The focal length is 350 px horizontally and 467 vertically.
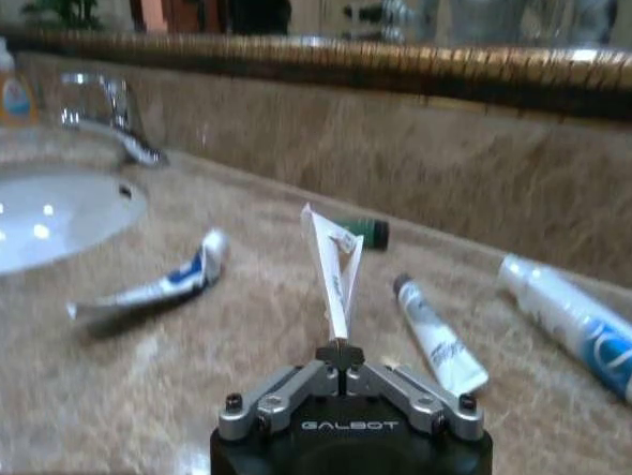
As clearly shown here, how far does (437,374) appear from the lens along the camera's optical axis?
27.6 cm

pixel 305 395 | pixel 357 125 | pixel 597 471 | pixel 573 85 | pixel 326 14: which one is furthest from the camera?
pixel 326 14

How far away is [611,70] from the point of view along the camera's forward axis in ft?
1.07

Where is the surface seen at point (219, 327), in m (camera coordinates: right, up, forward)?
(-0.089, -0.062, 0.319)

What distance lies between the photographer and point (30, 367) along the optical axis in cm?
27.7

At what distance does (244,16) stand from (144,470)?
5.361 feet

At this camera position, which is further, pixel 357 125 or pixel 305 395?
pixel 357 125

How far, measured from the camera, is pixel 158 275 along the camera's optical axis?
38.3 cm

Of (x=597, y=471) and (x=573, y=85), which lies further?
(x=573, y=85)

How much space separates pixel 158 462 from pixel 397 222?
14.65 inches

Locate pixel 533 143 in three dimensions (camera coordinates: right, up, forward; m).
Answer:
(0.245, 0.079, 0.387)

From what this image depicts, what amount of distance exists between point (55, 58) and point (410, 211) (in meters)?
1.02

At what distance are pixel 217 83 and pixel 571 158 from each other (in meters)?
0.54

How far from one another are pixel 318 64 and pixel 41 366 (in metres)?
0.41

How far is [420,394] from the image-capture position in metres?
0.14

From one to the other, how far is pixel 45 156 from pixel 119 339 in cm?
61.5

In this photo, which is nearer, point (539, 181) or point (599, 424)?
point (599, 424)

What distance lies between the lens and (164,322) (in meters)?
0.32

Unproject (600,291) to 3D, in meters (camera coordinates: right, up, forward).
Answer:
(0.311, -0.044, 0.374)

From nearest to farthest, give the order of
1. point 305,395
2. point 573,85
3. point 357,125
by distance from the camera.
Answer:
point 305,395
point 573,85
point 357,125

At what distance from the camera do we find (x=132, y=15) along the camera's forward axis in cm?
154.6

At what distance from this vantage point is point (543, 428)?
240 mm

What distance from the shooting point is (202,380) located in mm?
271
